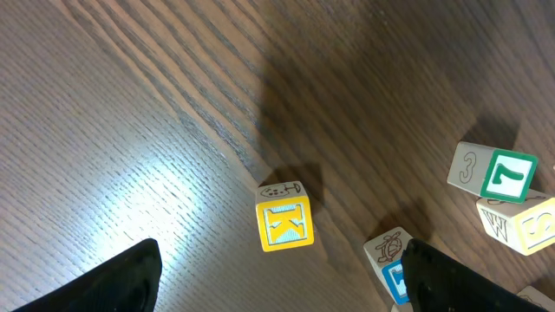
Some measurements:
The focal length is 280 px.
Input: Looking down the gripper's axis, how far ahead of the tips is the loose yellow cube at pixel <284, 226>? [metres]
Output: Close to 0.053 metres.
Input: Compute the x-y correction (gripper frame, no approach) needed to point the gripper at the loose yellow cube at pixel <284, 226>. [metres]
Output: It's 0.004 metres to the right and 0.032 metres down in the gripper's frame.
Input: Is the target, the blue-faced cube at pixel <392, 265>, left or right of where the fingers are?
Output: That's right.
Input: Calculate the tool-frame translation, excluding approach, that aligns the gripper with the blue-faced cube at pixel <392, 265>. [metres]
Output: Aligning the claw with the blue-faced cube at pixel <392, 265> in gripper coordinates takes 0.069 metres to the right and 0.061 metres down.
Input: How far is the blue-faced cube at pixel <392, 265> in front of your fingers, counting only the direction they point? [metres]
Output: Approximately 0.052 metres.
